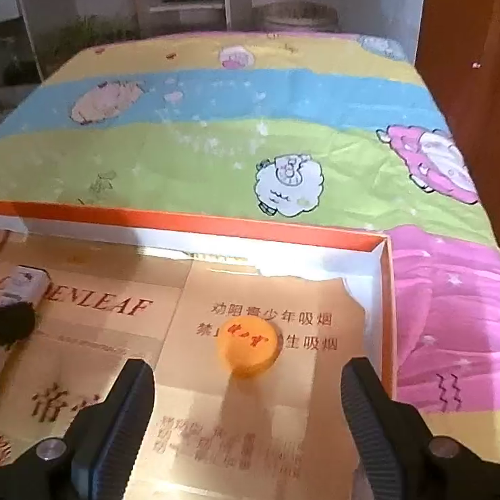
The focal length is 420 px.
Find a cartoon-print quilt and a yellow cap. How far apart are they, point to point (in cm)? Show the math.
Cartoon-print quilt: at (297, 128), depth ≈ 35.0 cm
Yellow cap: at (248, 344), depth ≈ 19.7 cm
Difference in the image plane ≈ 16.1 cm
Depth difference = 35.0 − 19.7 = 15.3 cm
Total distance = √(difference in the image plane² + depth difference²) = √(16.1² + 15.3²) = 22.2 cm
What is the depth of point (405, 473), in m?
0.070
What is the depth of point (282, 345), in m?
0.208
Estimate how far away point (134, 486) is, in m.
0.160
